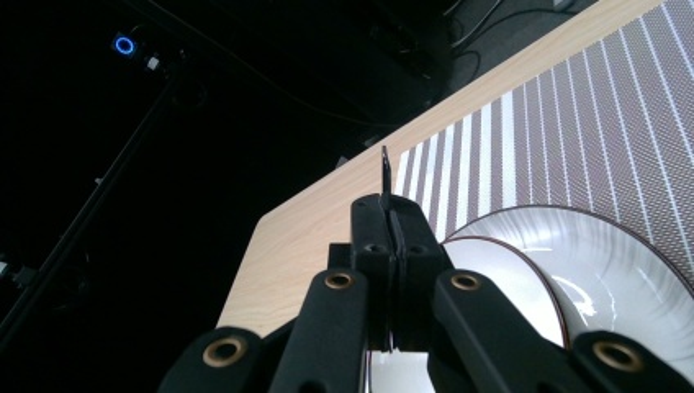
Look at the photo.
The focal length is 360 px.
From the lens, pixel 508,218 is about 233 millimeters away.
When pixel 392,277 and pixel 513,128 are compared by distance to the camera, the closer is pixel 392,277.
The actual distance between pixel 392,277 and pixel 33,297 is close to 1275 millimeters.
Pixel 401,20 has a depth from the camera of 1624 millimeters.
The depth gap between pixel 518,159 and the farther pixel 277,20 is 1156 millimeters.
